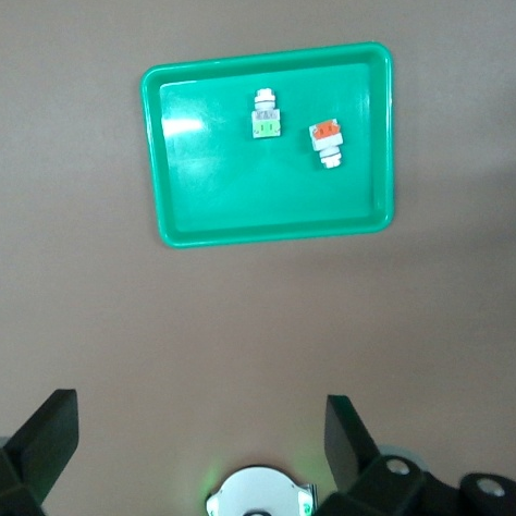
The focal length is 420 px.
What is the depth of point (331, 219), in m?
0.624
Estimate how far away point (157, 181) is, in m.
0.603
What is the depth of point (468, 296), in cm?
64.6
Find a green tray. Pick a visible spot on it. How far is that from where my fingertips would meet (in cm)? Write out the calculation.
Where the fingertips would meet: at (202, 418), depth ≈ 16.4 cm
Green tray: at (225, 200), depth ≈ 62.6 cm
Ahead = object depth - fingertip depth = 62.6 - 16.4 = 46.2 cm
Right of the fingertips ≈ 0.6 cm
Down from the fingertips ≈ -14.9 cm
Straight-line distance = sqrt(ahead^2 + right^2 + down^2) = sqrt(46.2^2 + 0.6^2 + (-14.9)^2) = 48.5 cm
